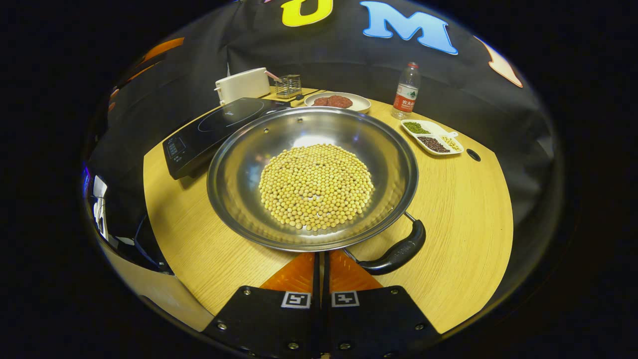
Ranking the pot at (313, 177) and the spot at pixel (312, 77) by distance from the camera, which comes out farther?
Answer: spot at pixel (312, 77)
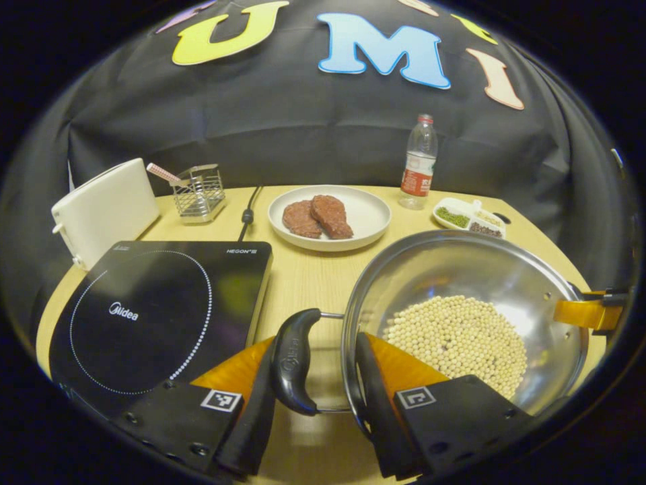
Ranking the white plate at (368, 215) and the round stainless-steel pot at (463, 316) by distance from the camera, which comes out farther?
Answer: white plate
